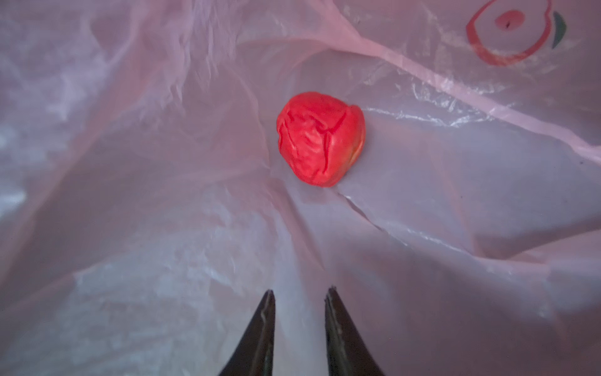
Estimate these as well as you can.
The camera is separated from the red fruit at (320, 138) by 6.3 in.
The width across the red fruit at (320, 138) works out to 2.8 in.
